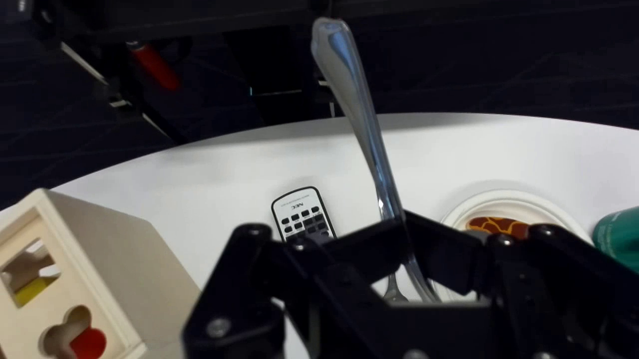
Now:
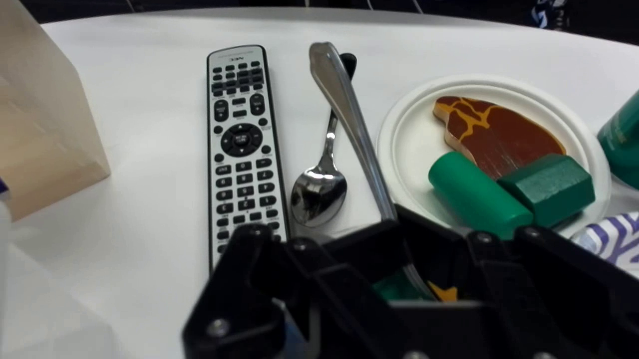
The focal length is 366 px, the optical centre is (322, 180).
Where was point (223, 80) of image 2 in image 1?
[294, 231]
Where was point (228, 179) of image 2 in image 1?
hidden
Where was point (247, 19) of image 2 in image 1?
[285, 140]
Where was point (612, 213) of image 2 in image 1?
hidden
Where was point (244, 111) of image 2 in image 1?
hidden
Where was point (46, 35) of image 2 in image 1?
[131, 218]
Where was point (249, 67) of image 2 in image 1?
[311, 213]
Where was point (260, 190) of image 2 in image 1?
hidden
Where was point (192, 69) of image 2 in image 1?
[253, 206]
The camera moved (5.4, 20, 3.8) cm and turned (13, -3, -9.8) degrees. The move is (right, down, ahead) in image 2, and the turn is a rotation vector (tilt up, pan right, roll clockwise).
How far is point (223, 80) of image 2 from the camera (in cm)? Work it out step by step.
Same point in image 1: (294, 231)
Lens distortion: small
With the camera's turn undone = (294, 231) rotated by (-13, 3, 9.8) degrees = (296, 315)
Disparity in y = 315 − 80 = 235 px
Pixels from centre = 315 − 180 = 135 px
Depth = (focal length × move down − pixels from centre × move ahead) ÷ disparity = (366 × 20 − 135 × 3.8) ÷ 235 = (7320 − 513) ÷ 235 = 6807 ÷ 235 = 29.0 cm
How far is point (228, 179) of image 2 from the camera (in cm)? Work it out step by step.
Same point in image 1: hidden, so can't triangulate
Depth by eye ≈ 23.8 cm
